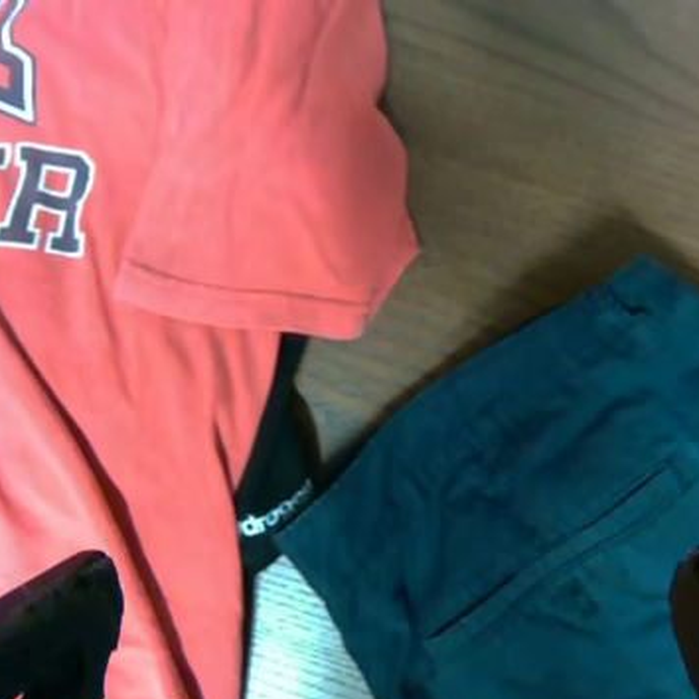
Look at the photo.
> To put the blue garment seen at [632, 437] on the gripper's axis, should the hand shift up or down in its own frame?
down
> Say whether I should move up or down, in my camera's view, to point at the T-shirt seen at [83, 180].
up
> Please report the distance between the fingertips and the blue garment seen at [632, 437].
approximately 217mm
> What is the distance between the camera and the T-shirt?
approximately 292mm
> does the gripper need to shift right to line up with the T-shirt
nope
